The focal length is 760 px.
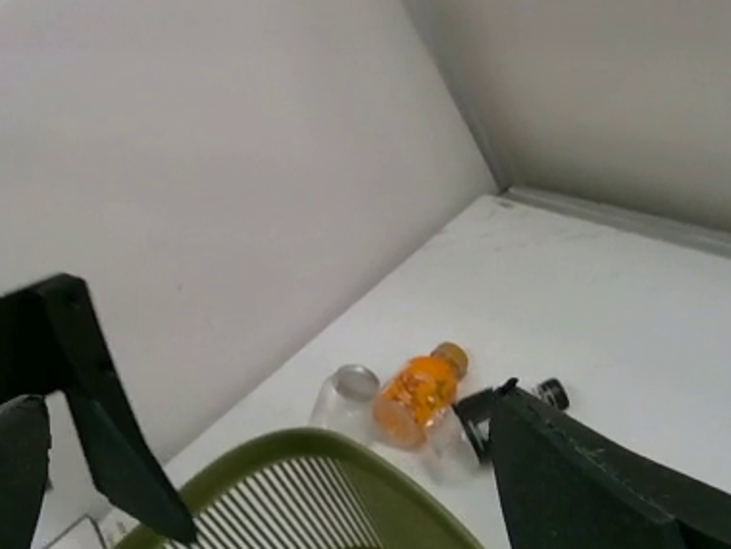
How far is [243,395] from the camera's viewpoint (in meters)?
1.01

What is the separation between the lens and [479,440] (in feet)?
2.28

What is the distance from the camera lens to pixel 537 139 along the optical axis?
3.392 ft

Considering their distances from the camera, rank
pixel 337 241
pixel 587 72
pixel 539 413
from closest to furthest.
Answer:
1. pixel 539 413
2. pixel 587 72
3. pixel 337 241

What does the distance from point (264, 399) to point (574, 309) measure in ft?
1.30

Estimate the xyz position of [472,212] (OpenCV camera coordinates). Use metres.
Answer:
(0.147, -0.085, 1.088)

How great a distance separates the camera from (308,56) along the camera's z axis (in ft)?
3.15

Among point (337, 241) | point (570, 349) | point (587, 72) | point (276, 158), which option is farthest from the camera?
point (337, 241)

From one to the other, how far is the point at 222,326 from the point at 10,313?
0.68 m

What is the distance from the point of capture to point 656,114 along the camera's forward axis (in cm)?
83.6

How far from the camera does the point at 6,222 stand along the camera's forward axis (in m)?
0.82

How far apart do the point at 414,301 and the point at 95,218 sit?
408mm

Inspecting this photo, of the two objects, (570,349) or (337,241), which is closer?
(570,349)

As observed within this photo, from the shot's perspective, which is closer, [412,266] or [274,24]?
[274,24]

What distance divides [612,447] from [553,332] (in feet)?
2.43

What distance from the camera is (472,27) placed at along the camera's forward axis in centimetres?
99.0

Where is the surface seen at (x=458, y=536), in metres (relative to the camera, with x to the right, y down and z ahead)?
(0.040, 0.112, 0.325)

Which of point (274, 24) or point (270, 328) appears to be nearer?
point (274, 24)

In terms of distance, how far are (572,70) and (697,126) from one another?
159mm

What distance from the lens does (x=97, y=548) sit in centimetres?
88.4

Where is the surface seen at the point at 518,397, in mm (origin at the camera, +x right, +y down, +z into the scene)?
(26, 22, 135)

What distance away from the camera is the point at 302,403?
3.045ft

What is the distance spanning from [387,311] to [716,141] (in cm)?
42.0
